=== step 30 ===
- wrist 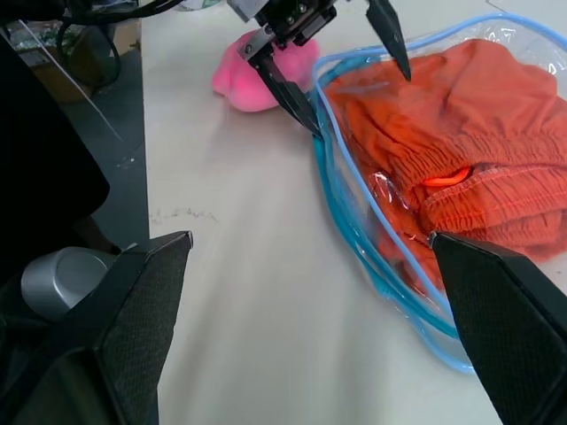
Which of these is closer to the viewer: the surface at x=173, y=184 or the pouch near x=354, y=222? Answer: the pouch near x=354, y=222
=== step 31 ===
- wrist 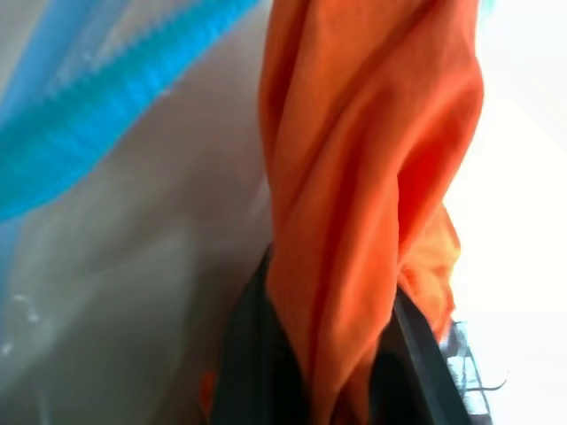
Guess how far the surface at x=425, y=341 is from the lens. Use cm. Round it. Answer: 6 cm
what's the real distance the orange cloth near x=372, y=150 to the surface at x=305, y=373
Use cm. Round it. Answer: 4 cm
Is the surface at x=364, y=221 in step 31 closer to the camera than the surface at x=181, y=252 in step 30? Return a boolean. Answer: true
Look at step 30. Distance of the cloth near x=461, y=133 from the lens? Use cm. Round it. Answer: 22 cm
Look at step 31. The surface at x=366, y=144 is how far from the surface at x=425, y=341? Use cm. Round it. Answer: 4 cm
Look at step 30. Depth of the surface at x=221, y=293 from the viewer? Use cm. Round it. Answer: 21 cm
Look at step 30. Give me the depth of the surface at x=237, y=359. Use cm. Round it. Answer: 19 cm
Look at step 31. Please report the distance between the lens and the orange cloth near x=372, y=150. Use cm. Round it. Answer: 6 cm
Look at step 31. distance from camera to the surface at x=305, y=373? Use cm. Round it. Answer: 6 cm
